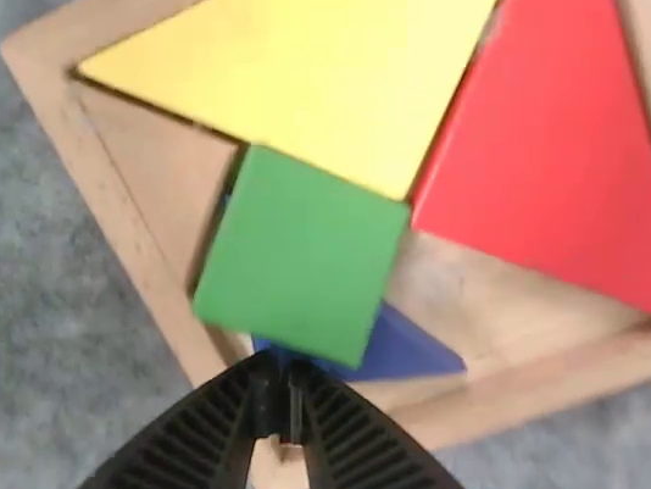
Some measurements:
- depth to the yellow triangle seen at (338, 79): 0.105 m
- grip width for the green square seen at (298, 268): 0.037 m
- distance from camera to the red triangle seen at (541, 178): 0.112 m
